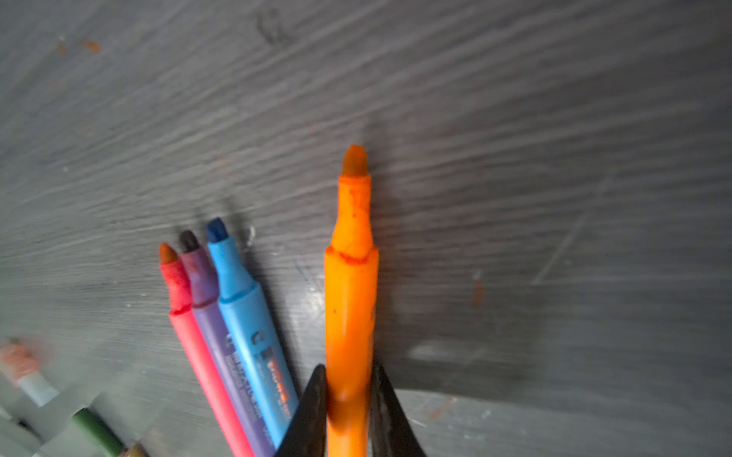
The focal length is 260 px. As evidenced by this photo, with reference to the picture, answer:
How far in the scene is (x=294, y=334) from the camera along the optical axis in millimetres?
104

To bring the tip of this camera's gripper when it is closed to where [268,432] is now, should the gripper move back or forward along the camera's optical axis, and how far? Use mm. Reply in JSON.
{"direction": "forward", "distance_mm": 22}

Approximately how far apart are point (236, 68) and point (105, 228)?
0.354 ft

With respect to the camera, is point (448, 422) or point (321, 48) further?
point (448, 422)

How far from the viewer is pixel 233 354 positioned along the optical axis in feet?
0.334

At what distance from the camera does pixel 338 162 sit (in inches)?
2.76

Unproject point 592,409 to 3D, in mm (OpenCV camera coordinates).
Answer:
(67, 47, 71)

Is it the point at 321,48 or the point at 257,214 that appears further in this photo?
the point at 257,214

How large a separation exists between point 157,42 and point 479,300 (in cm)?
11.7

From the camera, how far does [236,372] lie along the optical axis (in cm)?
10.4

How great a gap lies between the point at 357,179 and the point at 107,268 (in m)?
0.153

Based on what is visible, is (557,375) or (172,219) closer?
(557,375)

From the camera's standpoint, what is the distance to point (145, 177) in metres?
0.099

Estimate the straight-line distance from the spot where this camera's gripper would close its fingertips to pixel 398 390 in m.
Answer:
0.020

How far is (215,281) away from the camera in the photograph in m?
0.097

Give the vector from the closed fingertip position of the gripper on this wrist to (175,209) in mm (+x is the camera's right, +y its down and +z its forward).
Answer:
(-67, -58, 5)

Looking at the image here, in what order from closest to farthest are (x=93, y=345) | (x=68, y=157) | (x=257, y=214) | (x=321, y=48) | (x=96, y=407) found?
(x=321, y=48) < (x=257, y=214) < (x=68, y=157) < (x=93, y=345) < (x=96, y=407)

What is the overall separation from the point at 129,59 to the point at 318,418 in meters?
0.117

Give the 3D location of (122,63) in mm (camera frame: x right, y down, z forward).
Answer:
(-74, -51, 83)

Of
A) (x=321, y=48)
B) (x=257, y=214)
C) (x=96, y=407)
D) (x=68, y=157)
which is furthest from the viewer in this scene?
(x=96, y=407)

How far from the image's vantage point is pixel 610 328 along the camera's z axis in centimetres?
6.2

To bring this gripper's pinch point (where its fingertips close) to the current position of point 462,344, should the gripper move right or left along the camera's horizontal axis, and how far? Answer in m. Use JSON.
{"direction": "right", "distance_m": 0.035}

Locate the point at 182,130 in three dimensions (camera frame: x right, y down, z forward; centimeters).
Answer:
(-5.5, -3.1, 8.4)

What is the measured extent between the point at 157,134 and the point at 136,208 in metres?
0.037

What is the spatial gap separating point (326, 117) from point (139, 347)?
0.181 meters

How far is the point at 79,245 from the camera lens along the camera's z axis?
5.38 inches

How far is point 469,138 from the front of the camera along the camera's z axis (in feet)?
0.189
